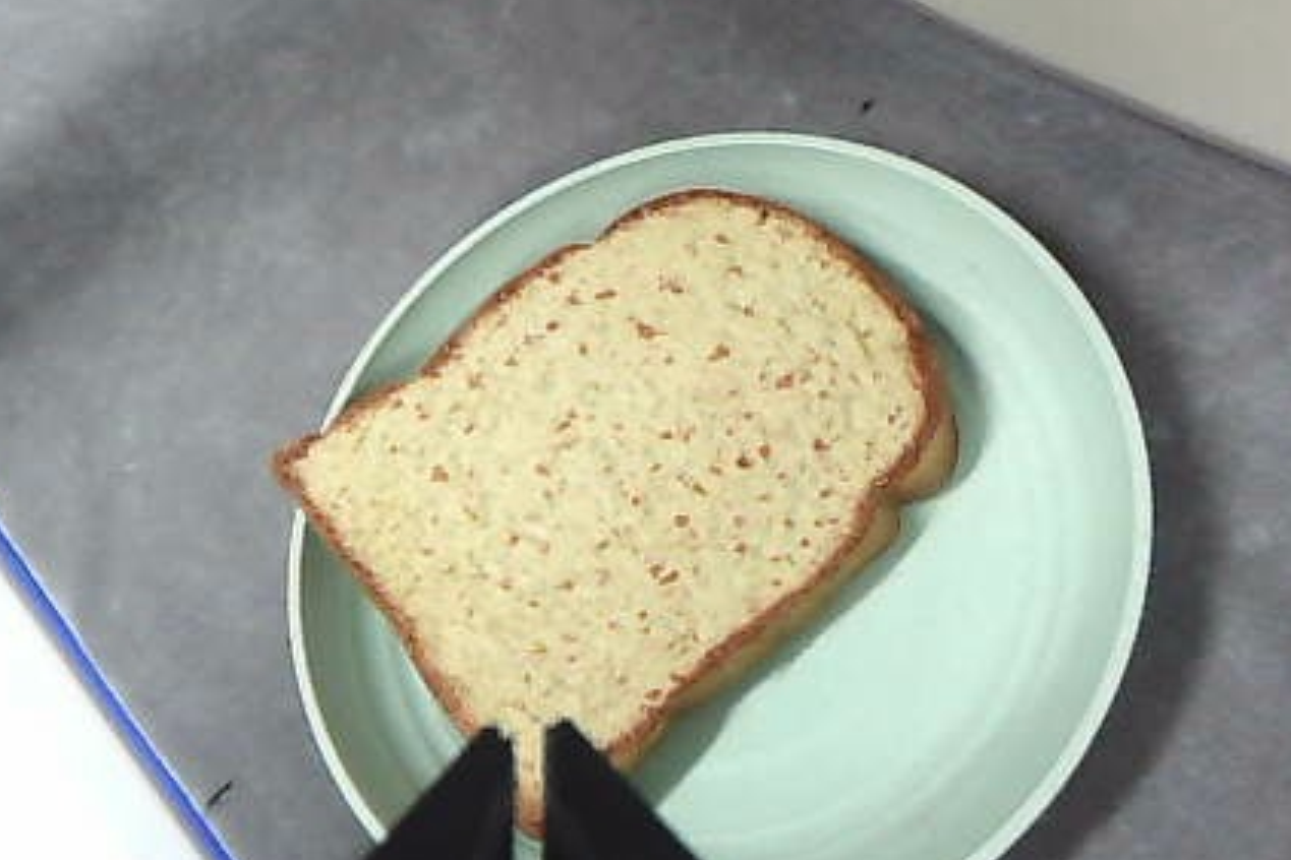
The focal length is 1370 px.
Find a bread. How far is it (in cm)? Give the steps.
Position in the image: (676, 431)
Opposite edges: (406, 643), (889, 289)
Apparent size = sqrt((889 - 406)^2 + (643 - 289)^2) = 599 px
Physical size: about 13.7 cm
Distance from the camera = focal length * physical size / apparent size = 1370 * 13.7 / 599 = 31.3 cm
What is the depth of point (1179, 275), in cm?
31.5
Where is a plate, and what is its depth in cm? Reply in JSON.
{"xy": [846, 788], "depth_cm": 29.7}
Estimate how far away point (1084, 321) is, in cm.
30.0
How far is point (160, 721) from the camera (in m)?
0.379
